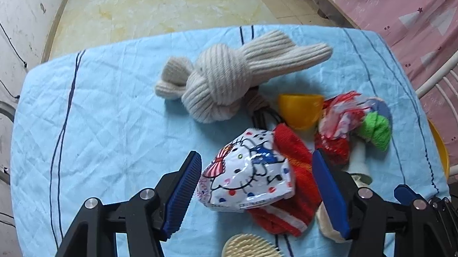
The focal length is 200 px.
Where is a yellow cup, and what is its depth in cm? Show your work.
Pixel: (300, 109)
Opposite edges: (279, 112), (322, 113)
Span in the image = √((322 − 279)² + (113 − 112)²) = 43 px
True span ≈ 3.8 cm
Distance = focal length × true span / span in the image = 200 × 3.8 / 43 = 17.7 cm
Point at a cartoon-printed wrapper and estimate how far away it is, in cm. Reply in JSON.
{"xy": [249, 180], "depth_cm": 11.2}
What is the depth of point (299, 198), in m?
0.13
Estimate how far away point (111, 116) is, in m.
0.15
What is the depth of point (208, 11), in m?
1.31
